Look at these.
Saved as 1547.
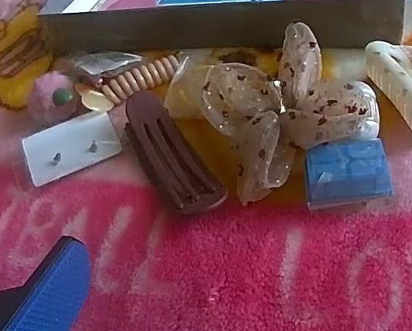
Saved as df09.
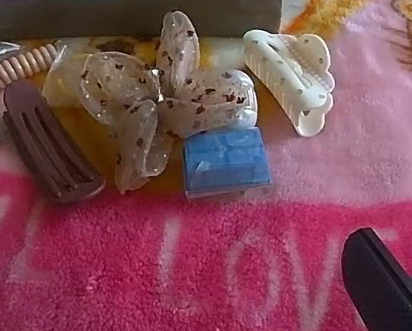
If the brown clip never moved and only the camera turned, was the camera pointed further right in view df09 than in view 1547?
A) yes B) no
A

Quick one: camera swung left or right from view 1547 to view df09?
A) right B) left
A

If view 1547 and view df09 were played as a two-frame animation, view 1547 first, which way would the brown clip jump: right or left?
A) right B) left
B

